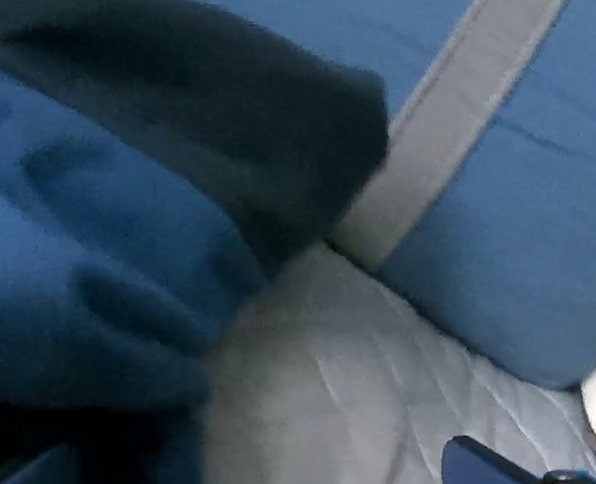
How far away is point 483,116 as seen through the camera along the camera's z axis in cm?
28.9

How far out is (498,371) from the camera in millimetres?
331

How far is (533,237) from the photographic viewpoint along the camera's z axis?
11.90 inches

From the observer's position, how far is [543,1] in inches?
10.77

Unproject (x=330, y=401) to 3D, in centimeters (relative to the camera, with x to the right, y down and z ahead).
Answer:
(1.4, 6.6, 23.0)

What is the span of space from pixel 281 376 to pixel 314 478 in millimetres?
45

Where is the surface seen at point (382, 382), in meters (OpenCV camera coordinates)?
(0.039, 0.065, 0.259)

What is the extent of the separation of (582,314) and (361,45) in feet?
0.65

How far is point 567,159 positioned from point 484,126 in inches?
1.99

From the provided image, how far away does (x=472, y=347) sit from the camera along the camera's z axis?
0.34m

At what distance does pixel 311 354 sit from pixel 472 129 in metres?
0.15

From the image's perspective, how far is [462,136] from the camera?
11.54 inches

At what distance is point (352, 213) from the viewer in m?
0.31

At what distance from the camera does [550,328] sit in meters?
0.32

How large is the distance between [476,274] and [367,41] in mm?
141

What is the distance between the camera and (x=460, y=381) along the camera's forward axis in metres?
0.30

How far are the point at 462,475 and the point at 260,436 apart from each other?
10.0 centimetres

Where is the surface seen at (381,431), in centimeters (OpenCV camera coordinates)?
(3.6, 8.0, 23.5)
